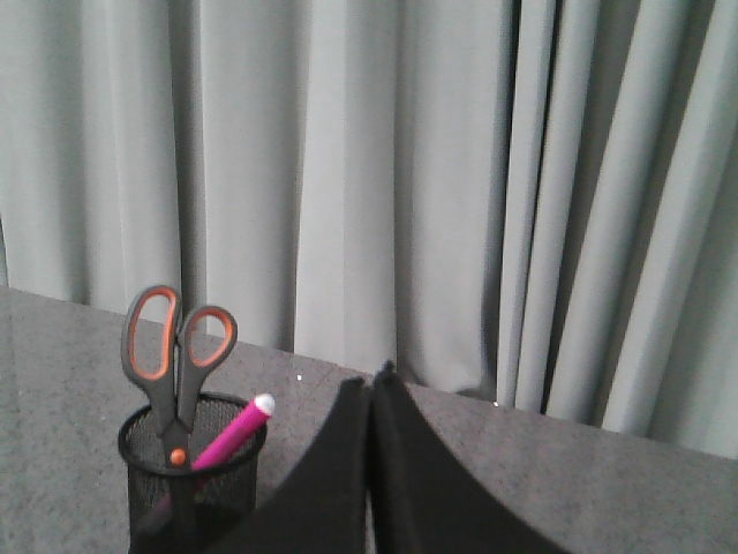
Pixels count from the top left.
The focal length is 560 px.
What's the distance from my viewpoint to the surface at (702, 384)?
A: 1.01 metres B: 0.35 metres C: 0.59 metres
C
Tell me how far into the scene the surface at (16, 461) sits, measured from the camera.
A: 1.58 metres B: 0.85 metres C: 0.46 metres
C
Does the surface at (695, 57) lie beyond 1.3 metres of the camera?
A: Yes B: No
B
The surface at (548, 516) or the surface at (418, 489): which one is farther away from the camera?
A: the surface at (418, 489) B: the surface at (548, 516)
B
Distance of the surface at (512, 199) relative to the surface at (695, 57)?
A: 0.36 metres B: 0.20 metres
B
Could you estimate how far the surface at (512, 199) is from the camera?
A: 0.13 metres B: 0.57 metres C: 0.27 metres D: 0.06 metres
B
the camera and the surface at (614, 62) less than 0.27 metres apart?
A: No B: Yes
A
